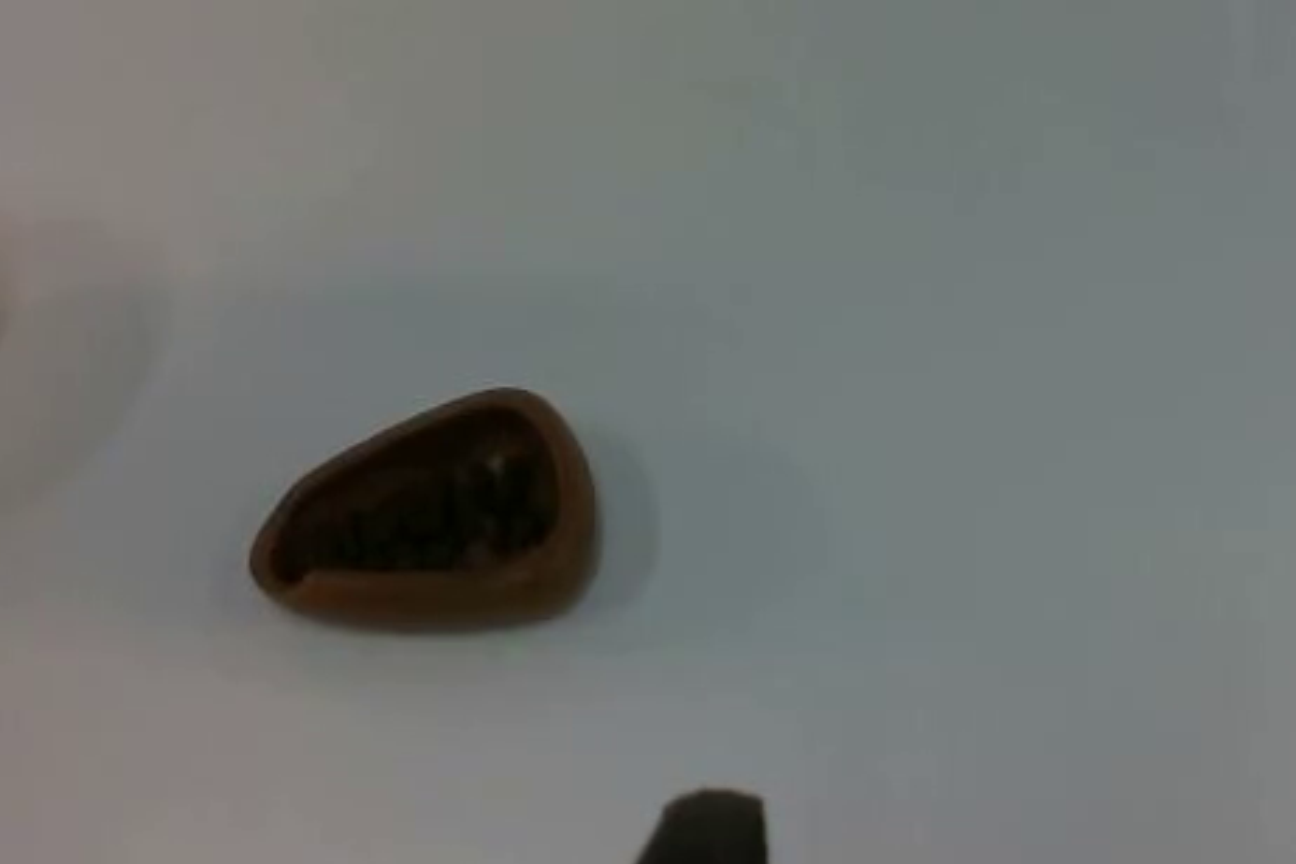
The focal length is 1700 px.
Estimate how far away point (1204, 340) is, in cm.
53.1
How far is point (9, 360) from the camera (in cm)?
55.6
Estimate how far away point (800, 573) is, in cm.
48.2
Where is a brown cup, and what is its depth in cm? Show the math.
Location: (458, 520)
Opposite edges: (255, 541), (594, 493)
Size in the image = √((594 - 255)² + (541 - 493)²) = 342 px
Actual size ≈ 9.3 cm
Depth = focal length × actual size / size in the image = 1700 × 9.3 / 342 = 46.2 cm
